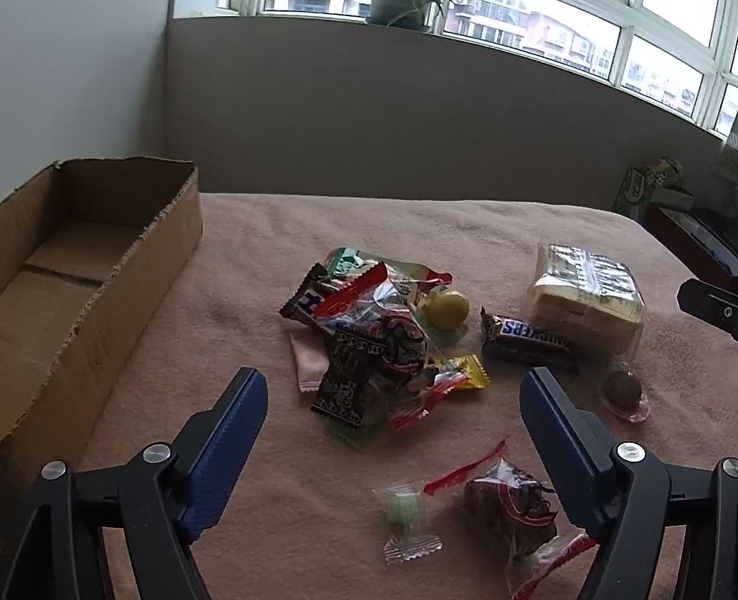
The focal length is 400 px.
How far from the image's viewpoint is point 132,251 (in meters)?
0.186

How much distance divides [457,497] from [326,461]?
68mm

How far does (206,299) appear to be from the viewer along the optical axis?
0.851 ft

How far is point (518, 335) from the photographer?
0.248 meters

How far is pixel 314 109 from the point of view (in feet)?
2.306

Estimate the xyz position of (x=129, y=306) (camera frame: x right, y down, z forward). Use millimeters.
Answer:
(-137, 7, 198)

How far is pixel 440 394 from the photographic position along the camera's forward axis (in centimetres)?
21.2

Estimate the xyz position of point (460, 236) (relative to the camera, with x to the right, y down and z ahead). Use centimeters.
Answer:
(8.7, -6.0, 36.6)

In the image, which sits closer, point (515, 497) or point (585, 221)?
point (515, 497)

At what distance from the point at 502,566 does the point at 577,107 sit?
90.7 centimetres

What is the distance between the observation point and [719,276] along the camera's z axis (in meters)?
0.581

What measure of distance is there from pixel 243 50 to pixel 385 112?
310 millimetres

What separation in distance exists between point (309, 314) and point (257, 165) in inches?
24.56

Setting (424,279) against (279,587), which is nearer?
(279,587)

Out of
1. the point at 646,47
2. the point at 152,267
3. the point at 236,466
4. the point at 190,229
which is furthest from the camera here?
the point at 646,47

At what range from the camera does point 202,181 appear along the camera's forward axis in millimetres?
768

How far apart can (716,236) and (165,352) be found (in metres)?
1.149

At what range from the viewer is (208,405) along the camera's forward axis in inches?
7.91

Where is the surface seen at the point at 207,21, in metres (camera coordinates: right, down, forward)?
(-0.317, -0.512, 0.565)

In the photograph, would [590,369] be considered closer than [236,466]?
No

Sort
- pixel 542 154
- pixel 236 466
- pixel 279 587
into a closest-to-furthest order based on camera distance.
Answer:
1. pixel 236 466
2. pixel 279 587
3. pixel 542 154

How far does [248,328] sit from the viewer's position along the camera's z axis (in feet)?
0.820

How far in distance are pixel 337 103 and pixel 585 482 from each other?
76.6 cm
